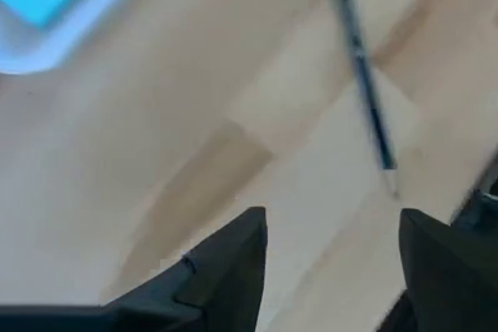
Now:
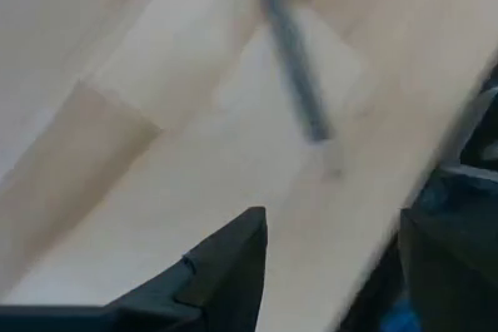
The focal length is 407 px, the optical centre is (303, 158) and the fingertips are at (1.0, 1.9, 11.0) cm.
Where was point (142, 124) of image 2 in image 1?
[261, 150]
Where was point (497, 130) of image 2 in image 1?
out of view
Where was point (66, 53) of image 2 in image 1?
[219, 98]
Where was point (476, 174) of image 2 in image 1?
out of view
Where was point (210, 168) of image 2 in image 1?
[304, 188]
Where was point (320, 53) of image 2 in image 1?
[389, 105]
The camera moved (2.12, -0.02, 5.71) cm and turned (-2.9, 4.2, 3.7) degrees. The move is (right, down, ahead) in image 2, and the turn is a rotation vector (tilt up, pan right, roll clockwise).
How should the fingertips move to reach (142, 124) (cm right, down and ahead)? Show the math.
Match in image 1: (261, 150)
Lens distortion: small
Corrected for the turn = (261, 150) rotated by (2.9, -4.2, -3.7) degrees = (229, 133)
Parallax in x = 229 − 142 = 87 px
Pixels from centre = 229 − 303 = -74 px
Depth = (focal length × move right − pixels from centre × move ahead) / parallax = (407 × 2.12 − (-74) × 5.71) / 87 = (862.84 − (-422.54)) / 87 = 1285.38 / 87 = 14.8 cm
Right of the camera = (x − centre x) × depth / focal length = (142 − 303) × 14.8 / 407 = -5.9 cm
Down from the camera = (y − centre y) × depth / focal length = (124 − 158) × 14.8 / 407 = -1.2 cm
From the fingertips = (right, down, depth) − fingertips = (-5.9, -1.2, 14.8) − (1.0, 1.9, 11.0) = (-6.9, -3.1, 3.8) cm
If I closed now, would that point be between the fingertips? no
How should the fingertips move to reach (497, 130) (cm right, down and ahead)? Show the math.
Match in image 1: out of view, so can't triangulate
Depth by eye ≈ 15.7 cm
Right of the camera = (x − centre x) × depth / focal length = (497 − 303) × 15.7 / 407 = 7.5 cm
Down from the camera = (y − centre y) × depth / focal length = (130 − 158) × 15.7 / 407 = -1.1 cm
From the fingertips = (right, down, depth) − fingertips = (7.5, -1.1, 15.7) − (1.0, 1.9, 11.0) = (6.5, -3.0, 4.7) cm
If I closed now, would that point be between the fingertips? no
